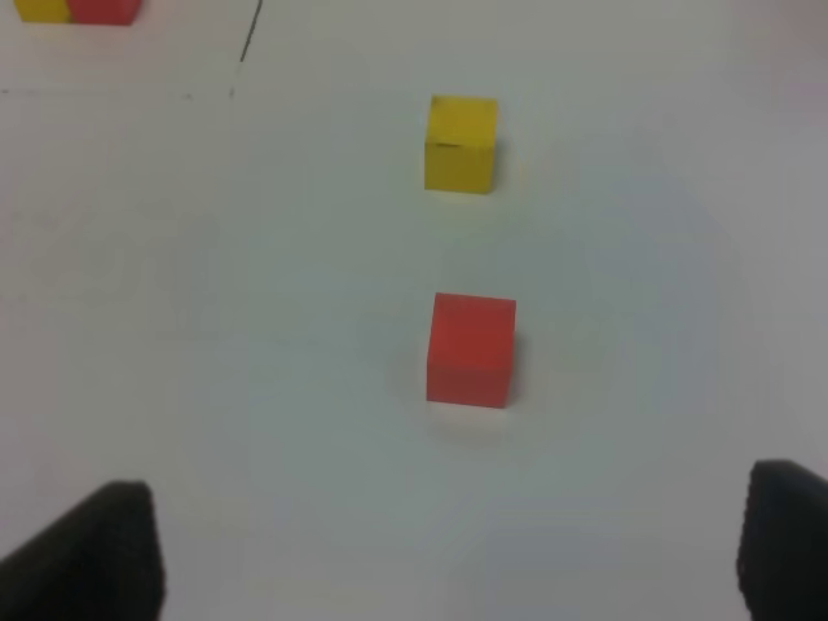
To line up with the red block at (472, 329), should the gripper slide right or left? right
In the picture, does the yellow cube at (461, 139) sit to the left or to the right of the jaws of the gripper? right
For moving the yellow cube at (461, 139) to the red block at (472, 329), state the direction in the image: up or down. down
